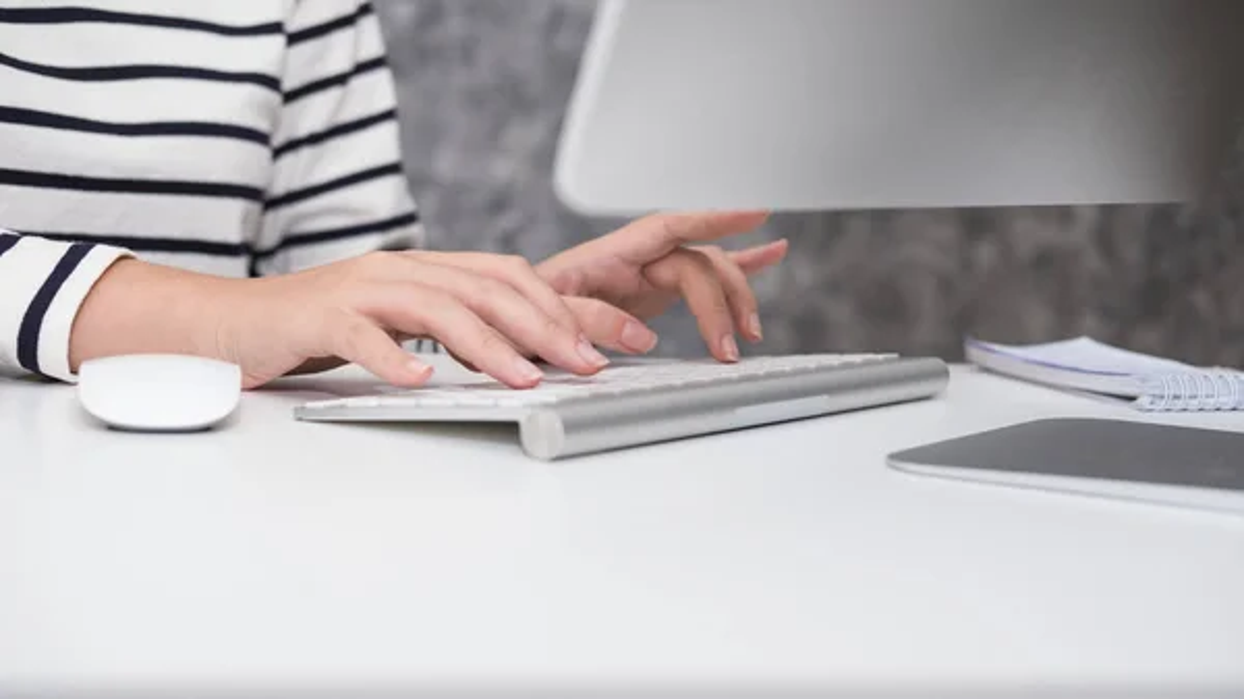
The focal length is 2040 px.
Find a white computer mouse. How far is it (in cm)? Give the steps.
Position in the image: (160, 390)
Edges: (79, 390), (241, 393)
Apparent size = √((241 - 79)² + (393 - 390)²) = 162 px
Real size ≈ 7.3 cm
Depth = focal length × real size / apparent size = 2040 × 7.3 / 162 = 91.9 cm
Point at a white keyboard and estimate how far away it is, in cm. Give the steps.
Position in the image: (652, 399)
Edges: (303, 417), (944, 380)
Apparent size = √((944 - 303)² + (417 - 380)²) = 642 px
Real size ≈ 29.4 cm
Depth = focal length × real size / apparent size = 2040 × 29.4 / 642 = 93.4 cm
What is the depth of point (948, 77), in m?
0.818
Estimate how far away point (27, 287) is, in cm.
113.7
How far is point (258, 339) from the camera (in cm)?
107.2
